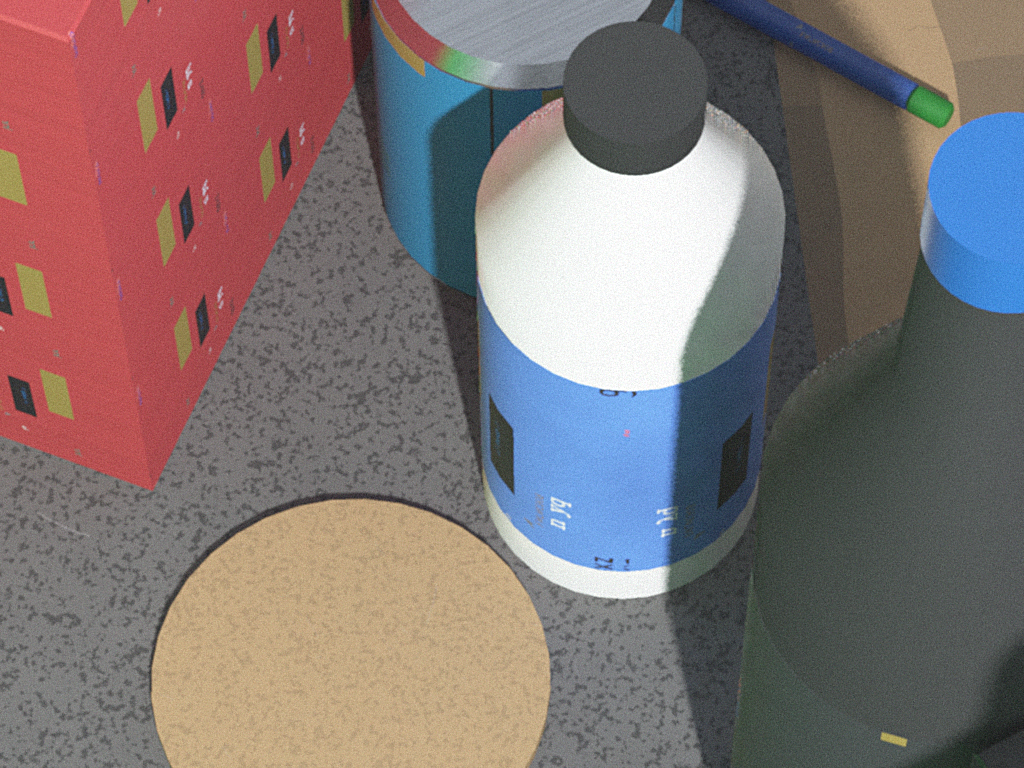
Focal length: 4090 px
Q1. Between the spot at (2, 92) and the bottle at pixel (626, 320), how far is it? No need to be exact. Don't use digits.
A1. fourteen centimetres

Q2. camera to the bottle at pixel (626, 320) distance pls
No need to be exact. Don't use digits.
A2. eighty-eight centimetres

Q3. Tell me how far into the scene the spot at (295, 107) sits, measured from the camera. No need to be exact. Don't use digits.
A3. one hundred one centimetres

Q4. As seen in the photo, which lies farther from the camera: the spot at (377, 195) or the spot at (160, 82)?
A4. the spot at (377, 195)

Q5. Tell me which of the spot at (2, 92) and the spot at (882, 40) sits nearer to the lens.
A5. the spot at (2, 92)

